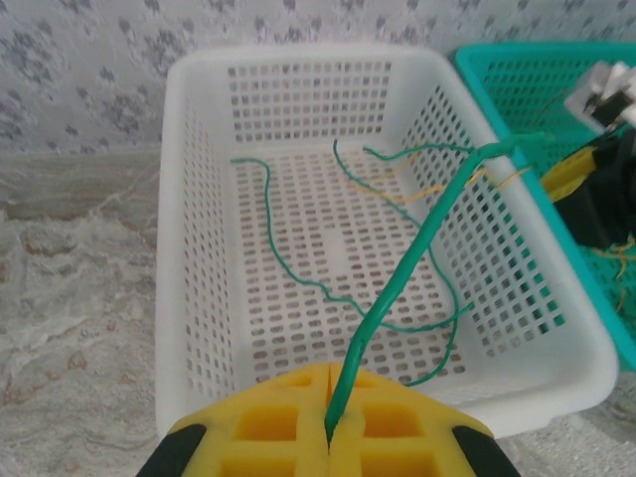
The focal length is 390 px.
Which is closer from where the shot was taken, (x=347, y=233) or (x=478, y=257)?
(x=478, y=257)

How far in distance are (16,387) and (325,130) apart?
0.353 metres

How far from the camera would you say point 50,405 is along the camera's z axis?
283mm

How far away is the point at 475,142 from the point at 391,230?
11.1cm

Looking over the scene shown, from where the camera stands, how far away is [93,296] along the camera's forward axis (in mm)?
330

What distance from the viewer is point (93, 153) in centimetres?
44.0

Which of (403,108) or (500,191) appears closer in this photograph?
(500,191)

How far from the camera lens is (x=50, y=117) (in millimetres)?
394

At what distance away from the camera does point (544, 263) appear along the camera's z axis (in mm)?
268

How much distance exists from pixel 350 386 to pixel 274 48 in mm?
368

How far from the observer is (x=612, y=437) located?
304 mm

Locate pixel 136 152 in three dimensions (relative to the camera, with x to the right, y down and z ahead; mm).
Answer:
(-204, -95, 424)

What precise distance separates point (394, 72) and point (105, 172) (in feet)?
1.033

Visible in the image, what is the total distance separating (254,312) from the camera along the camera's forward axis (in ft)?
1.093

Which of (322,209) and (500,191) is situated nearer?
(500,191)

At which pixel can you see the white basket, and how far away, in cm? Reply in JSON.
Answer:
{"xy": [174, 249], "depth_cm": 24.3}

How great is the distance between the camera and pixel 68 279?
33.6cm

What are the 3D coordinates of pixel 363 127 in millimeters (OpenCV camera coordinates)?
(45, -123, 432)
